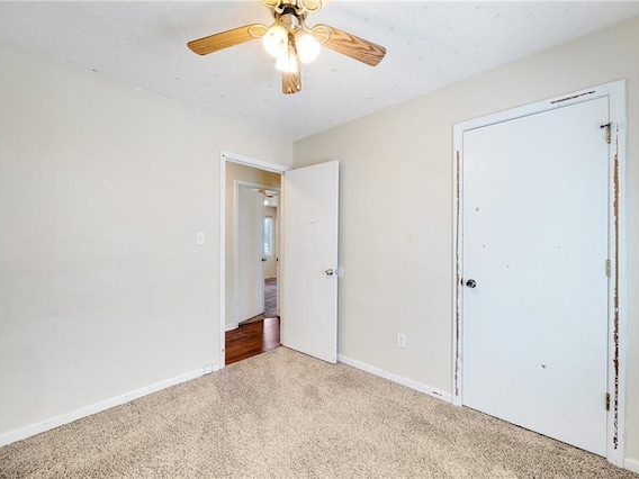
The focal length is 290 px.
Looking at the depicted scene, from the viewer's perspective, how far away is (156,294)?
2.34 metres

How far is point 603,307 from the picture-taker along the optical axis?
1539 mm

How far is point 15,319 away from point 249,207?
2.88 meters

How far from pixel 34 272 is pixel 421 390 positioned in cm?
274

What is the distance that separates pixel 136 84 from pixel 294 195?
5.21ft

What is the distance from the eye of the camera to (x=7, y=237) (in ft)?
5.74

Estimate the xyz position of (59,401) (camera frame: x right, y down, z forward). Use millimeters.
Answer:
(-1647, 1031, 1919)

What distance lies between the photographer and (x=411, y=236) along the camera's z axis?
92.4 inches

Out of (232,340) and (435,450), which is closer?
(435,450)

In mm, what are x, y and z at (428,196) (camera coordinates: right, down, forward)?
(844, -335, 2249)

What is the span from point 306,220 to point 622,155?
2.34 m

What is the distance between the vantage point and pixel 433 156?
222 cm

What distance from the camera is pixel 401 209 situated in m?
2.41

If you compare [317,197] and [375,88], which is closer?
[375,88]

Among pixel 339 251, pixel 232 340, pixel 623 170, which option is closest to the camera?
pixel 623 170

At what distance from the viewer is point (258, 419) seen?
6.37ft

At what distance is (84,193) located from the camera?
2.02m

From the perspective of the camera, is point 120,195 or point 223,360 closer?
point 120,195

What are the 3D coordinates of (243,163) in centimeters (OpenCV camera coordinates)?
(-75, -75, 294)

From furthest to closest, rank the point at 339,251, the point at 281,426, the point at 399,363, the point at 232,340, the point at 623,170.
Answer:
the point at 232,340, the point at 339,251, the point at 399,363, the point at 281,426, the point at 623,170

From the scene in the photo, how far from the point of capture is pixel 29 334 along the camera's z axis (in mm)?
1826

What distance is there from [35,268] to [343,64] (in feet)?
7.49

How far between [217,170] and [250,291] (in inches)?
87.7
